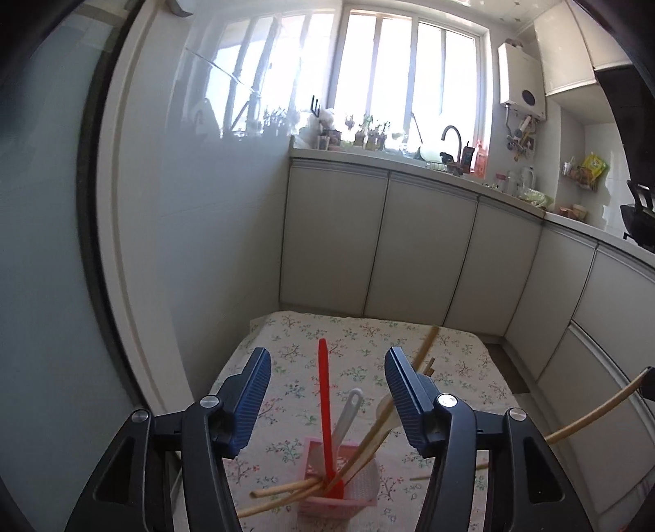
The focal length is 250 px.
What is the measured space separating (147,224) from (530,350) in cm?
134.6

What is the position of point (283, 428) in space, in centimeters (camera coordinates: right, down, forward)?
(-6.9, 21.6, 34.1)

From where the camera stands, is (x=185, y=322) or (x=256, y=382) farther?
(x=185, y=322)

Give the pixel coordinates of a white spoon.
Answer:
(348, 413)

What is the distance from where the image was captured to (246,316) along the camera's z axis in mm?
796

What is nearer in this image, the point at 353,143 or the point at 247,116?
the point at 247,116

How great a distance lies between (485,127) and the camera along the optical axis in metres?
1.19

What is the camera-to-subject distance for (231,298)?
66.7cm

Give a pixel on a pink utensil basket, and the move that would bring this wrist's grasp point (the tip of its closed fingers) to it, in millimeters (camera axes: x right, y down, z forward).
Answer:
(340,497), offset (12, 174, 55)

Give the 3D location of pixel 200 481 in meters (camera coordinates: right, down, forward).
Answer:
(-0.032, 0.048, 0.042)

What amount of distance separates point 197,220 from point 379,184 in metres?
0.72

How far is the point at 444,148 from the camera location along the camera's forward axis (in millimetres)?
1148

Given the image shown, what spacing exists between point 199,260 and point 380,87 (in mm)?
1629

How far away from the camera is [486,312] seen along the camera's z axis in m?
1.07

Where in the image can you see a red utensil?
(324,393)

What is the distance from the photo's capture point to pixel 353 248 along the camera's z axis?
103.8 cm

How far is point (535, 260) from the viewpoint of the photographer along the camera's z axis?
91.8cm

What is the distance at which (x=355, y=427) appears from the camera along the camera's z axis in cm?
36.4

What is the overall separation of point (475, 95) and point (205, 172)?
1866 mm

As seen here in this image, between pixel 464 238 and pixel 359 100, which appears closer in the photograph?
pixel 464 238
